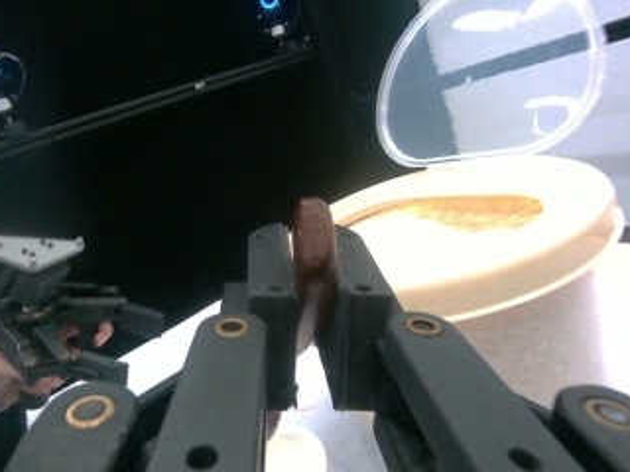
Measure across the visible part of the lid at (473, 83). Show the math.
Physical size ~ 16.1 cm
Edges: (380, 83), (599, 83)
Size in pixels = 599 - 380 = 219 px
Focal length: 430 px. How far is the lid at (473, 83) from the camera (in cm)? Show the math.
Depth = focal length * physical size / size in pixels = 430 * 16.1 / 219 = 31.6 cm
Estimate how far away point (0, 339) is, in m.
0.34
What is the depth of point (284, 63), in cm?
143.2
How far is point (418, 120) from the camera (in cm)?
34.4
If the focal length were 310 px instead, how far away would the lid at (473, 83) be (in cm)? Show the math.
Depth = focal length * physical size / size in pixels = 310 * 16.1 / 219 = 22.8 cm
